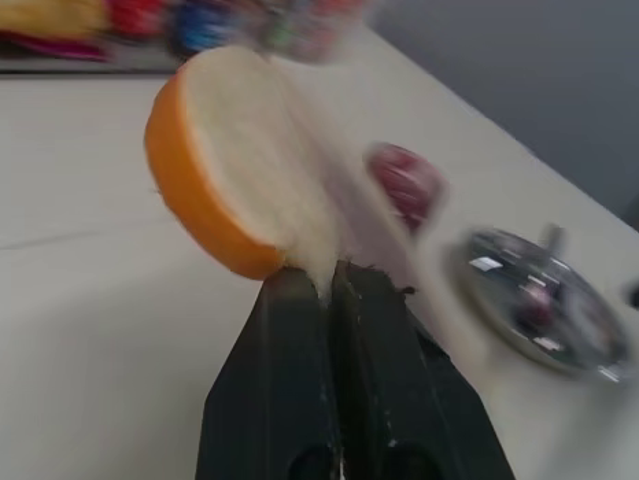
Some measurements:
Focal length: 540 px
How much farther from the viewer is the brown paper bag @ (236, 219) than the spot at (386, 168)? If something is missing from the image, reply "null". null
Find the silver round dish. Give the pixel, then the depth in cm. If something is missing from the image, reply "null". (542, 312), 42.1 cm
